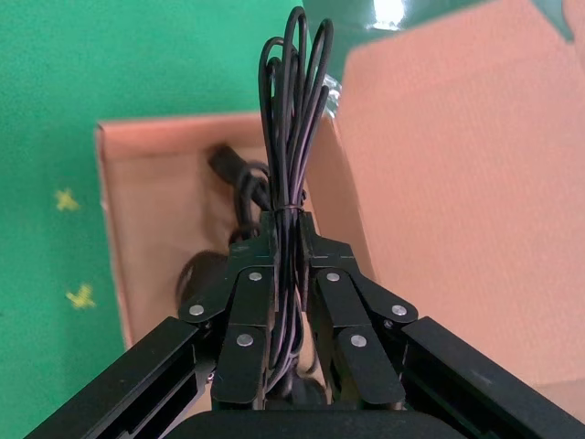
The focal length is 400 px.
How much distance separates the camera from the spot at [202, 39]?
About 0.354 m.
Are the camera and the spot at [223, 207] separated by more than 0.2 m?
Yes.
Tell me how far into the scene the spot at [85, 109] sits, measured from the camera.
About 0.295 m.
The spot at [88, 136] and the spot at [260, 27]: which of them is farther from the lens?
The spot at [260, 27].
